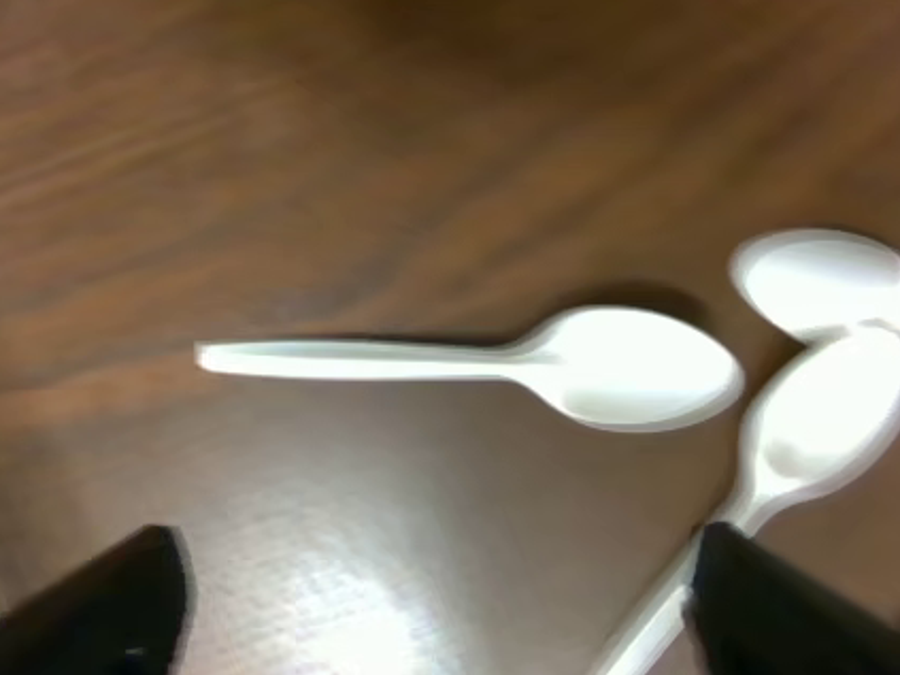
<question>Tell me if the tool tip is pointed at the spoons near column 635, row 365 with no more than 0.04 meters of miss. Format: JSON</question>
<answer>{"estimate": false}</answer>
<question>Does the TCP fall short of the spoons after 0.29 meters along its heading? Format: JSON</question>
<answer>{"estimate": false}</answer>
